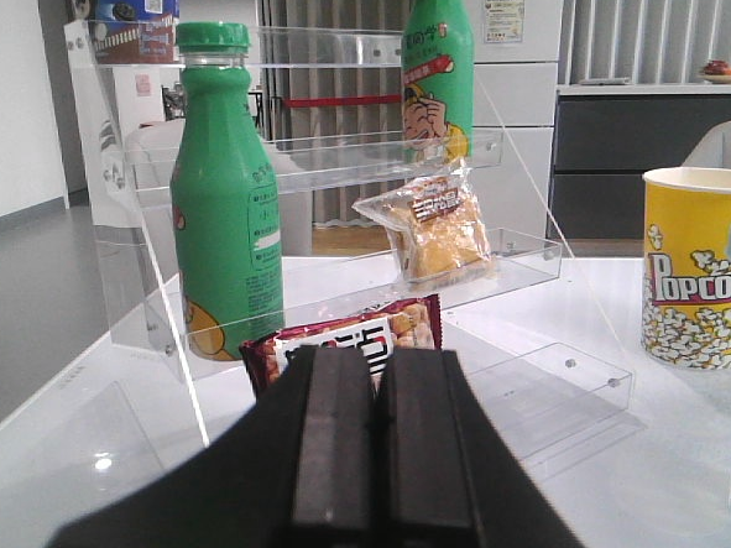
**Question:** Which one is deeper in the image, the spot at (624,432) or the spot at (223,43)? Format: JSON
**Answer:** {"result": "spot at (624,432)"}

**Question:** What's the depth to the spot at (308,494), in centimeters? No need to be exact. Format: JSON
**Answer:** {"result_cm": 8}

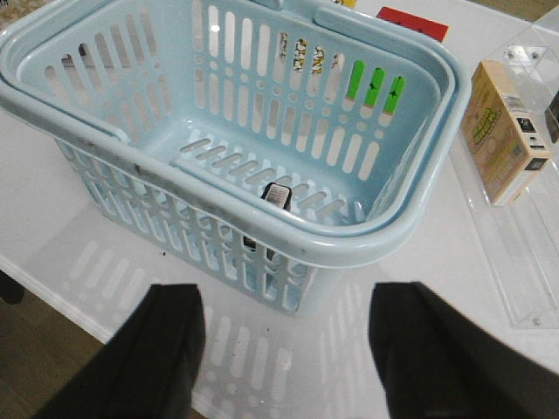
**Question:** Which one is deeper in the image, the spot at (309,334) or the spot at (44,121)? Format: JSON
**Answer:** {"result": "spot at (309,334)"}

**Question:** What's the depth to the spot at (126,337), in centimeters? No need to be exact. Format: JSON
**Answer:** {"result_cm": 9}

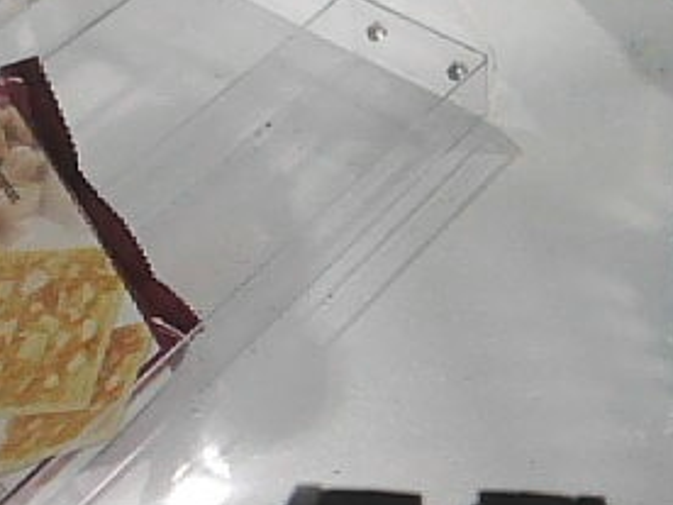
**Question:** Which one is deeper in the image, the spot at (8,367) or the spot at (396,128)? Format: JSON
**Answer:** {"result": "spot at (396,128)"}

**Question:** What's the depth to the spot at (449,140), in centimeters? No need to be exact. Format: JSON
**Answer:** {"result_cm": 52}

